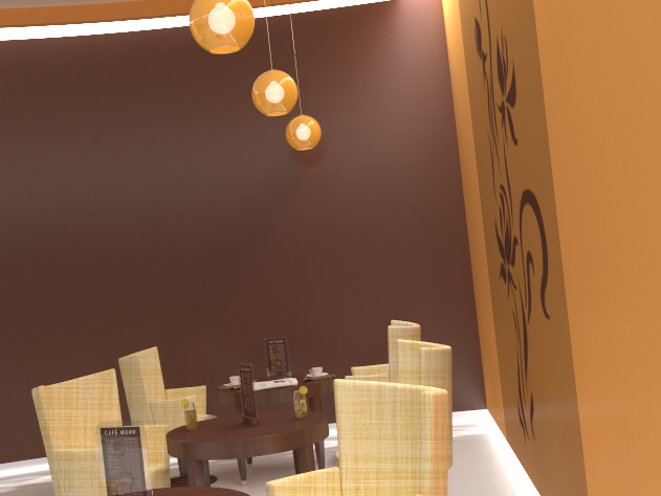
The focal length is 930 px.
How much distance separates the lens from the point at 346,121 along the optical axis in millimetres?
8361

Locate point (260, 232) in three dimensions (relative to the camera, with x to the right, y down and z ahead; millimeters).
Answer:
(-633, -136, 8342)

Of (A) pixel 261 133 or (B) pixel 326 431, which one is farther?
(A) pixel 261 133

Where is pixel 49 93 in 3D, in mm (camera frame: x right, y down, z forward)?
(-2496, -1374, 8182)

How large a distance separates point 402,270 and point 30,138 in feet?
11.5

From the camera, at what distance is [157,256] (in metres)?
8.28

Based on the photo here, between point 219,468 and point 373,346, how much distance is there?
184 cm

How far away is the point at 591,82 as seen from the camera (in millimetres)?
2836

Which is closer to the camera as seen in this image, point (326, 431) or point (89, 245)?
point (326, 431)

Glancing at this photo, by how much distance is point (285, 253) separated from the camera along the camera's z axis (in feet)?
27.4

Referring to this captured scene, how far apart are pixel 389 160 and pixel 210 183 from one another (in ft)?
5.30

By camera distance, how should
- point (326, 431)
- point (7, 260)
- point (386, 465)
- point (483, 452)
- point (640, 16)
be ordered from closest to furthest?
point (640, 16) → point (386, 465) → point (326, 431) → point (483, 452) → point (7, 260)

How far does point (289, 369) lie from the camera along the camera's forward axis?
22.5 ft

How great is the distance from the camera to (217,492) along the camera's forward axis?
134 inches

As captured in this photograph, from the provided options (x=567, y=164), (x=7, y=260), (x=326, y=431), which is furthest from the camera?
(x=7, y=260)

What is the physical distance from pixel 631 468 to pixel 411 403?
90 centimetres

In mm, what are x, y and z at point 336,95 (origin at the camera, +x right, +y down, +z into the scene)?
(53, -1362, 8367)

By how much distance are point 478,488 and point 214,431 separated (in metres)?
1.91

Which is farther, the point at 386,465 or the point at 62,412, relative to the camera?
the point at 62,412

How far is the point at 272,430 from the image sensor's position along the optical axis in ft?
15.3

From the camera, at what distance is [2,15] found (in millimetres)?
7874

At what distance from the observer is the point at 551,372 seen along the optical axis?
424 cm

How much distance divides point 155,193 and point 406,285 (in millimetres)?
2396
